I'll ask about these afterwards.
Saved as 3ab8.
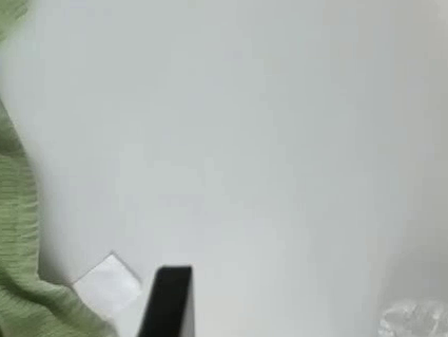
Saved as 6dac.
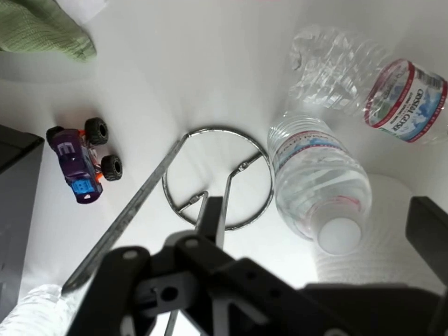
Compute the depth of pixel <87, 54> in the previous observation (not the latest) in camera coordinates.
Pixel <87, 54> in the previous observation (not the latest) sits about 58.3 cm away.
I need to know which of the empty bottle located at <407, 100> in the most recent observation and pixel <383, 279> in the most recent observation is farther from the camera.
My answer is the empty bottle located at <407, 100> in the most recent observation.
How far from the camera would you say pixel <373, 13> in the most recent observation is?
Around 32.5 cm.
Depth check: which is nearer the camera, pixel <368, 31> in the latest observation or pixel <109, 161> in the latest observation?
Pixel <368, 31> in the latest observation.
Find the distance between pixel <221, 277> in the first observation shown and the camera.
I'd estimate 57.2 cm.
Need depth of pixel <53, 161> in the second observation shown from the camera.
About 40.6 cm.
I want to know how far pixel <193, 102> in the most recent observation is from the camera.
That's 37.2 cm.
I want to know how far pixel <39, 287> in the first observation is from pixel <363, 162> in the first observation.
About 25.2 cm, straight-line.
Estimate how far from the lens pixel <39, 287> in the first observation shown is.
It's about 54.3 cm away.
